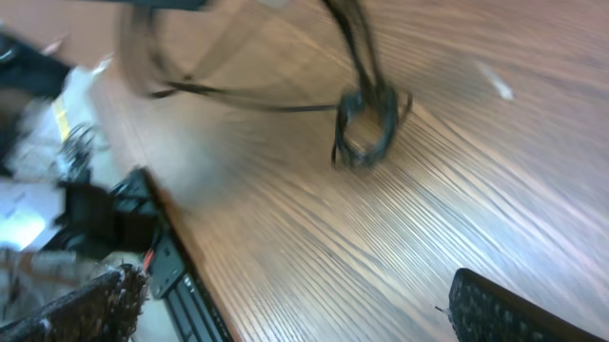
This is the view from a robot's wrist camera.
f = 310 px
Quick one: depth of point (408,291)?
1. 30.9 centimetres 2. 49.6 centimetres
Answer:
1
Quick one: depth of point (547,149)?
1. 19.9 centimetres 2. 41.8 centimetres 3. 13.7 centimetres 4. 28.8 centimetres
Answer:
4
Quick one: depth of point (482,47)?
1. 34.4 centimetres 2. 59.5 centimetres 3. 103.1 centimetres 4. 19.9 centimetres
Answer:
1
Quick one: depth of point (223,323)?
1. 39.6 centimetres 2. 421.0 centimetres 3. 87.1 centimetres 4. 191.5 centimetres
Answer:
1
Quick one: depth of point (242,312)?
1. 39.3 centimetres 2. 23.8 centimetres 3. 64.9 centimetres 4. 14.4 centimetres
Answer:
1
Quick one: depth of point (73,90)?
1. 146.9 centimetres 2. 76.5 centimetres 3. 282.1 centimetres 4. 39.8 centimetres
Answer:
3
